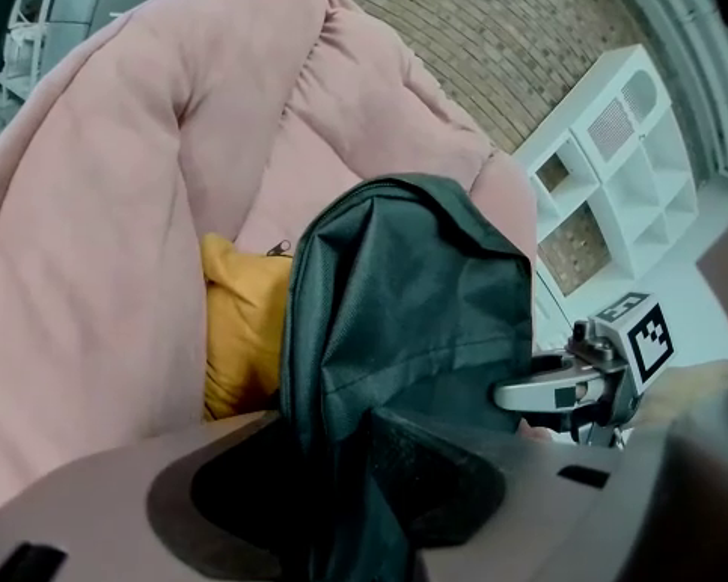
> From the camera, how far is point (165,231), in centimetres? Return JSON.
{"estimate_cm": 9.4}
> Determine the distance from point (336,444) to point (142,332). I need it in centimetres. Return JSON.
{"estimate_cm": 10.4}
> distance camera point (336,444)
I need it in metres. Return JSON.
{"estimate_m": 0.091}
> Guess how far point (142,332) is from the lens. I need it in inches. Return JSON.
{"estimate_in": 2.9}
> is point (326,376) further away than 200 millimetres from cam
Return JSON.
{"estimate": false}
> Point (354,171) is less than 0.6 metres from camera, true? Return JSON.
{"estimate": true}
